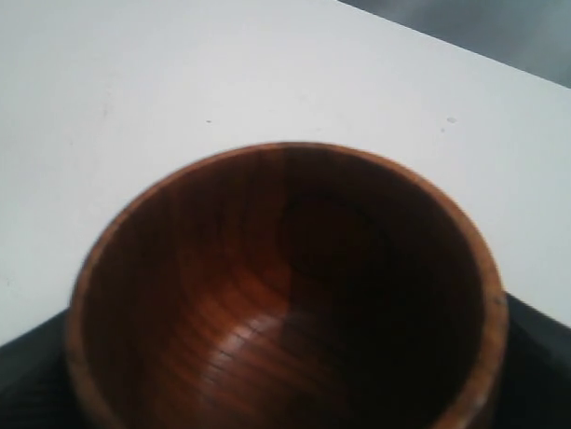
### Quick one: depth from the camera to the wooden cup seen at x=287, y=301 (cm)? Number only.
12.9

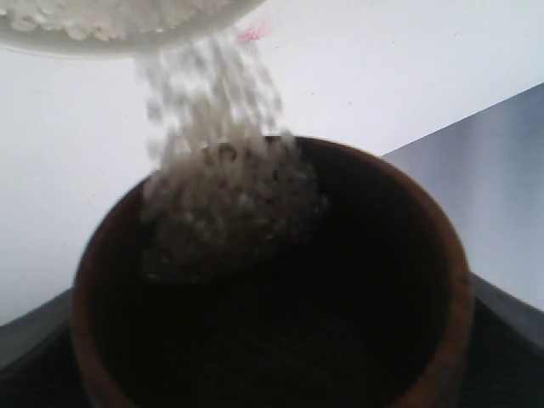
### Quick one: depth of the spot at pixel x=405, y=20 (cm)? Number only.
27.3

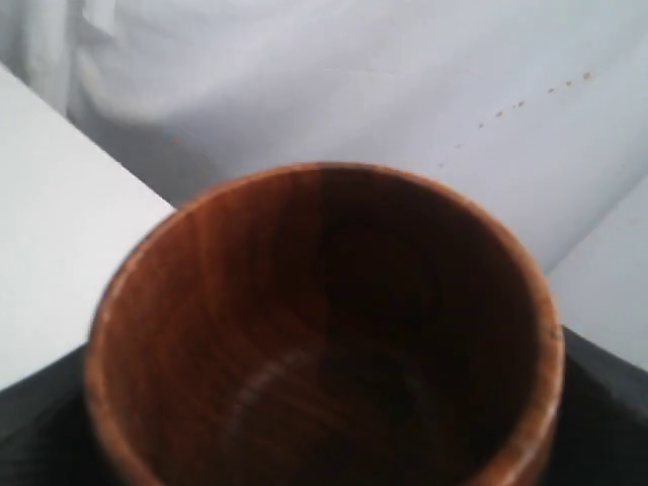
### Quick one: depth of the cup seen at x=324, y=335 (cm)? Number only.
13.0

